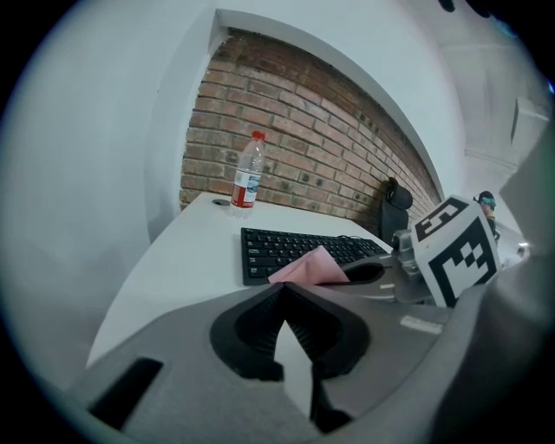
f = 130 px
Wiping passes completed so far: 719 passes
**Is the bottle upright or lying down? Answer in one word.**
Upright

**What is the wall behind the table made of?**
Brick

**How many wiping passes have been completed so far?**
So far, 719 wiping passes have been completed.

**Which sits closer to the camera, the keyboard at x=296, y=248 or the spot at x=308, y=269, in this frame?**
spot at x=308, y=269

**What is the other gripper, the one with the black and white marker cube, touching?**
A pink piece of material

